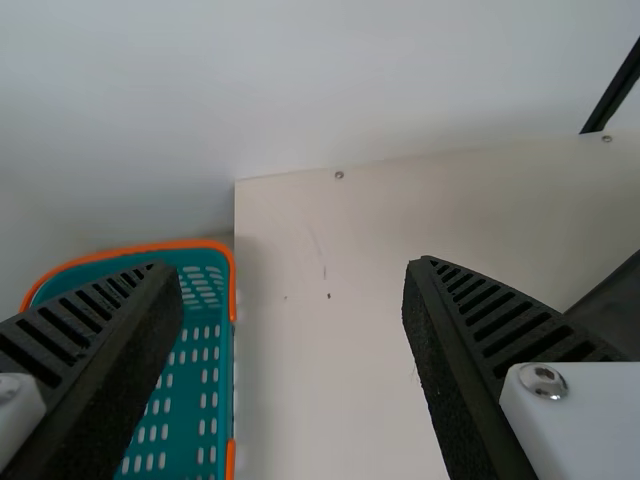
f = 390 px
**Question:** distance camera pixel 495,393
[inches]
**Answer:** 2.8in

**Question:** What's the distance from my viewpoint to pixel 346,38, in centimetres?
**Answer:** 46.4cm

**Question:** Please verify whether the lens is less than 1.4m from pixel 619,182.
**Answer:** Yes

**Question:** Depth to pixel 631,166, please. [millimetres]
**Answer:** 595mm

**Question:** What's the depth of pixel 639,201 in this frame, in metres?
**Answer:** 0.561m

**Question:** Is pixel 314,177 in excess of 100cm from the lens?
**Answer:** No

